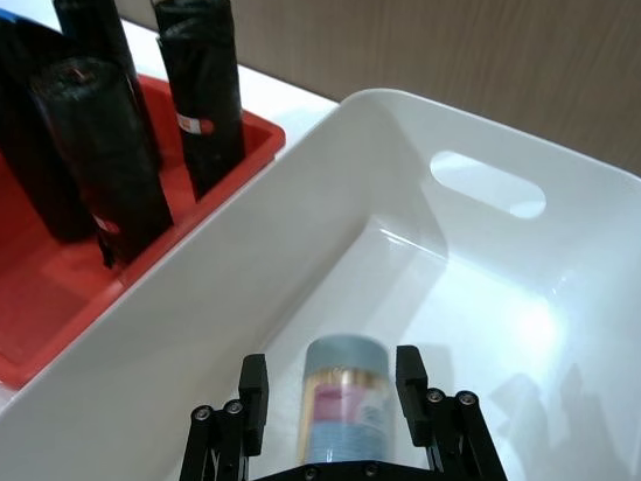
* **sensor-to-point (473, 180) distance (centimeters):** 31
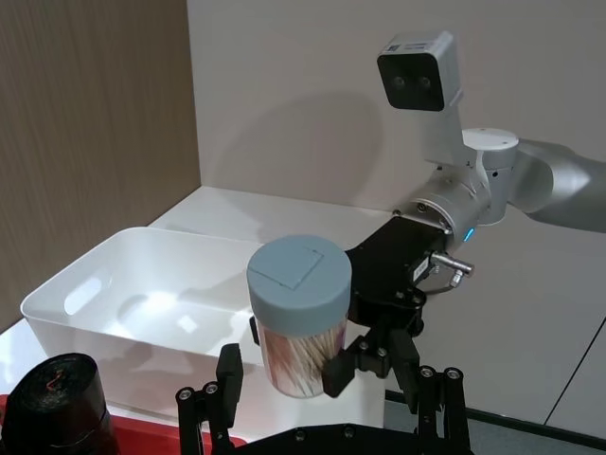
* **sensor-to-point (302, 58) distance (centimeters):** 78
